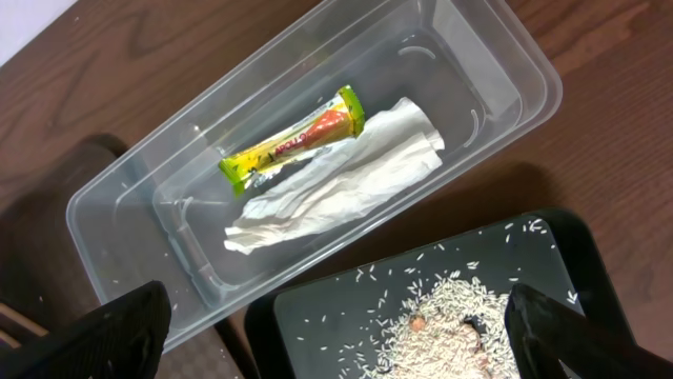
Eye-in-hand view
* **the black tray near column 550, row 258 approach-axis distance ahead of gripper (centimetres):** 15.1
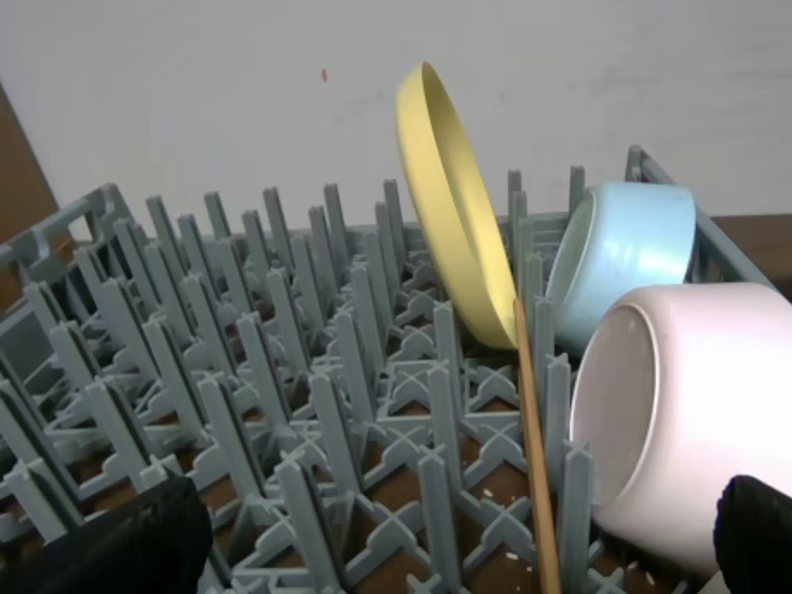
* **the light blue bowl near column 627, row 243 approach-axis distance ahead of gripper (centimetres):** 20.1
